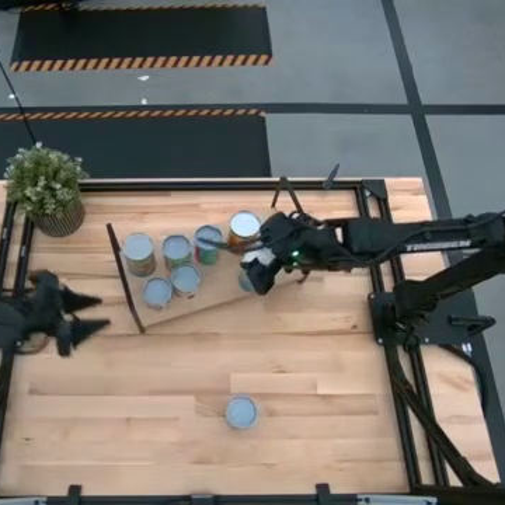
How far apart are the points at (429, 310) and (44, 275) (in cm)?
74.3
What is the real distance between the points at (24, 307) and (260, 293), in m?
0.414
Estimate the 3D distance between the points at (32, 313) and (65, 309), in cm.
10.3
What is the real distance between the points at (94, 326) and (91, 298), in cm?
9.0
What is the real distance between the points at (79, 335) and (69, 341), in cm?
4.8
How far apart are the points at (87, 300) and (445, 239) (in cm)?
61.7
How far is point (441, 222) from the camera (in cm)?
68.1
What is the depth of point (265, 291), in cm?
80.9
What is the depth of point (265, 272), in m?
0.807
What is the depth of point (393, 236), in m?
0.689
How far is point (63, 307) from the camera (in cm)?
84.8
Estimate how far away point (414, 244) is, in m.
0.679
